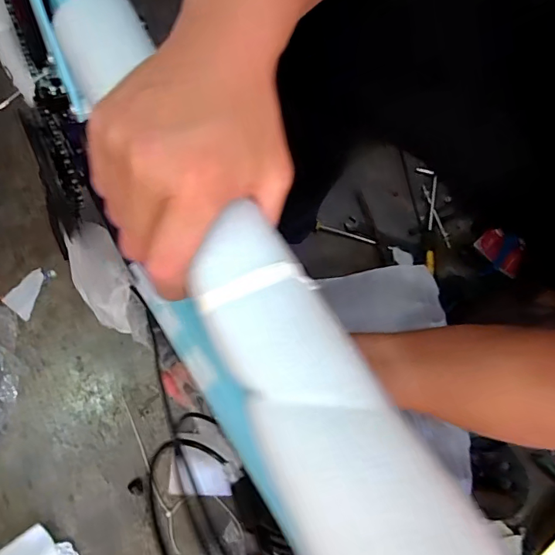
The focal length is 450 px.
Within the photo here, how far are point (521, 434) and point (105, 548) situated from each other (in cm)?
61.0

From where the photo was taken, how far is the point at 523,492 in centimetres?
73.7

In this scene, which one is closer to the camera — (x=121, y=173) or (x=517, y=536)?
(x=121, y=173)

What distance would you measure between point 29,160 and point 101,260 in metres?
0.352

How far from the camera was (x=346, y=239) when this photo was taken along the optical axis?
0.827 metres

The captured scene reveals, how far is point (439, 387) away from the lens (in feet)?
1.237

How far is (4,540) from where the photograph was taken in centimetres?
64.1

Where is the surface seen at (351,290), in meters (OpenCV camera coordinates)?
(0.122, 0.022, 0.790)

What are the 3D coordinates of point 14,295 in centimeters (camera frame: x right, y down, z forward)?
(-44.5, 3.0, 71.9)

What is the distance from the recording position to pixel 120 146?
0.213 metres

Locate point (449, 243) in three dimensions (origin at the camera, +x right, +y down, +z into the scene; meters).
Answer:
(0.293, -0.059, 0.827)

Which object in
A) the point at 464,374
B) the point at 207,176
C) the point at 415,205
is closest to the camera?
the point at 207,176

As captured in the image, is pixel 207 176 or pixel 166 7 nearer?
pixel 207 176

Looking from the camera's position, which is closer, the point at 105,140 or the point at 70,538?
the point at 105,140

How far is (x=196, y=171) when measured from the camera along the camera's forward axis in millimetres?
206

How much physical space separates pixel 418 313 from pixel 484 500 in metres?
0.291

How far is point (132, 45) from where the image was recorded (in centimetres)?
34.9

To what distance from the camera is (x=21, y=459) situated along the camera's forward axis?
672mm

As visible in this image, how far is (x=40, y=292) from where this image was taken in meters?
0.729

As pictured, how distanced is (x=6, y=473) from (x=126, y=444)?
0.191 meters

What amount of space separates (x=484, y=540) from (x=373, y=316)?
23.36 inches

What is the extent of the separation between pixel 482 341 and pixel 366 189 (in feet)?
1.698

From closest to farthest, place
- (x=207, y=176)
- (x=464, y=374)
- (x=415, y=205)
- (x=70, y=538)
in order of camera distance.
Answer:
(x=207, y=176) < (x=464, y=374) < (x=70, y=538) < (x=415, y=205)
